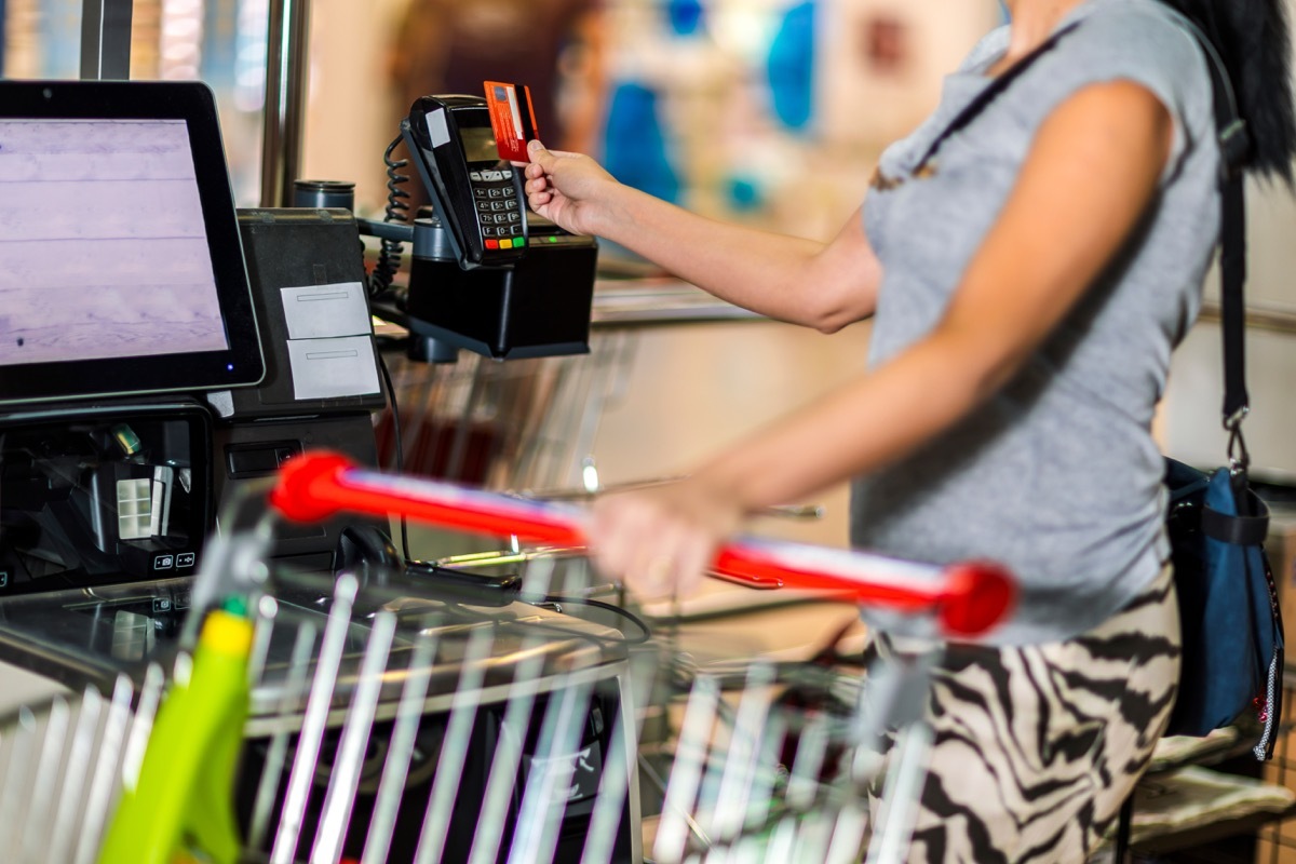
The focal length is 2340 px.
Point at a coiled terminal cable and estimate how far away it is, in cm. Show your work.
Position in the image: (391, 215)
Endpoints: (382, 293), (401, 137)
Size in pixels = √((401 - 382)² + (293 - 137)²) = 157 px
Real size ≈ 17.2 cm
Depth = focal length · real size / size in pixels = 2340 · 17.2 / 157 = 256.4 cm
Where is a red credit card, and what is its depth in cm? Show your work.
Position in the image: (511, 118)
Endpoints: (503, 82), (518, 161)
Size in pixels = √((518 - 503)² + (161 - 82)²) = 80 px
Real size ≈ 8.0 cm
Depth = focal length · real size / size in pixels = 2340 · 8.0 / 80 = 234.0 cm
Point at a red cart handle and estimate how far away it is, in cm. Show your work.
Position in the image: (737, 559)
Endpoints: (280, 476), (1011, 602)
Size in pixels = √((1011 - 280)² + (602 - 476)²) = 742 px
Real size ≈ 49.2 cm
Depth = focal length · real size / size in pixels = 2340 · 49.2 / 742 = 155.2 cm
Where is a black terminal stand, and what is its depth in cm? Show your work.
Position in the image: (300, 365)
Endpoints: (285, 559), (313, 210)
Size in pixels = √((313 - 285)² + (559 - 210)²) = 350 px
Real size ≈ 34.2 cm
Depth = focal length · real size / size in pixels = 2340 · 34.2 / 350 = 228.7 cm
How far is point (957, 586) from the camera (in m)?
1.54
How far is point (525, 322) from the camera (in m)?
2.44
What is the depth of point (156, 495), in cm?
217.8
